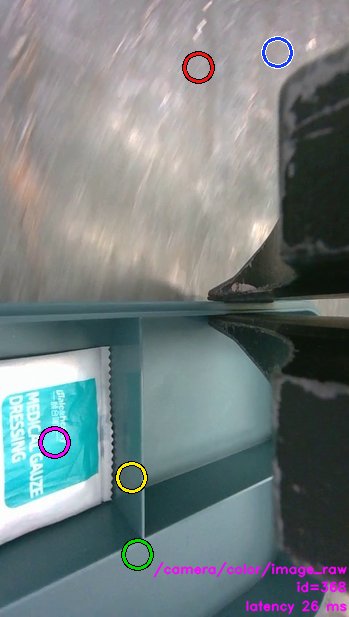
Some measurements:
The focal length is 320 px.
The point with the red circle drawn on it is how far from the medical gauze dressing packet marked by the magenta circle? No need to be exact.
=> 19 cm
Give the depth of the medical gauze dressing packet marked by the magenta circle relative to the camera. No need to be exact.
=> 11 cm
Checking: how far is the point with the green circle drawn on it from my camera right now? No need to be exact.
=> 13 cm
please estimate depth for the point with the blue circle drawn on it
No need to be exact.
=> 20 cm
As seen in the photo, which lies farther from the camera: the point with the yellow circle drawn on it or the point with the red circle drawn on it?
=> The point with the red circle drawn on it
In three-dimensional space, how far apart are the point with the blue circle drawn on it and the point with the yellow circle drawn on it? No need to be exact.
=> 26 cm
